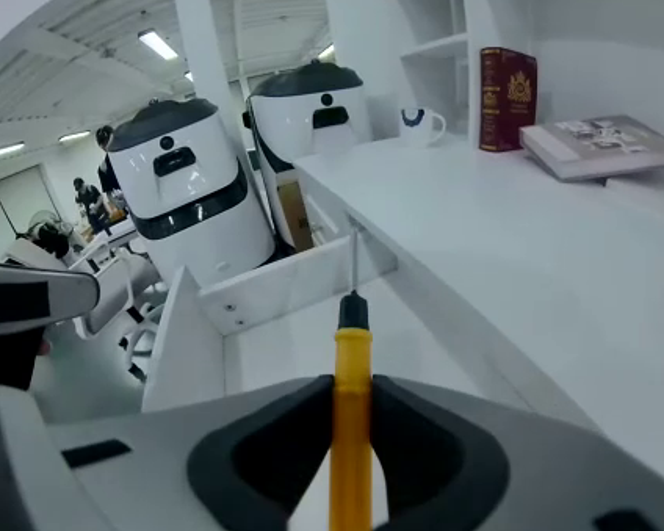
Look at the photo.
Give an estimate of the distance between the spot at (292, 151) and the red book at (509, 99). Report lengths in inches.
I get 33.4 inches.
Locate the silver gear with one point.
I can't find the silver gear in this picture.
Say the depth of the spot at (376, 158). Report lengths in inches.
About 19.0 inches from the camera.
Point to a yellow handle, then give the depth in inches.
(351, 431), 3.8 inches
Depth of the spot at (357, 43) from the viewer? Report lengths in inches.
Around 42.6 inches.
